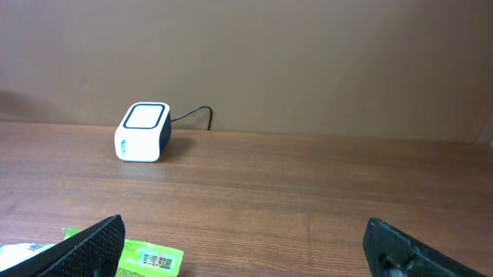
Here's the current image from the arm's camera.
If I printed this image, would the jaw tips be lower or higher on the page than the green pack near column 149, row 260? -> higher
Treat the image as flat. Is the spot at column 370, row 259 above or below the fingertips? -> below
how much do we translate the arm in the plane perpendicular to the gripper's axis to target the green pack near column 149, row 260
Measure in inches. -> left 4.0 inches; down 6.3 inches
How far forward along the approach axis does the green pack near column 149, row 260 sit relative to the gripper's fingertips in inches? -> 4.5 inches
